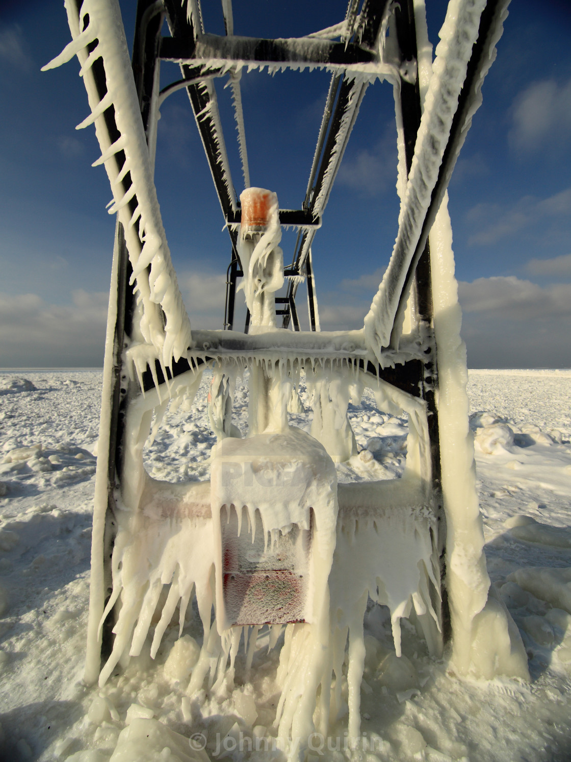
> How wide does the ice chunk on shore at [182, 658] measure in metres? A rough figure will do. Tell me briefly.
My estimate is 0.1 meters.
> Given the ice chunk on shore at [182, 658] and the icicle at [72, 48], return the one farther from the camera. Tell me briefly.
the ice chunk on shore
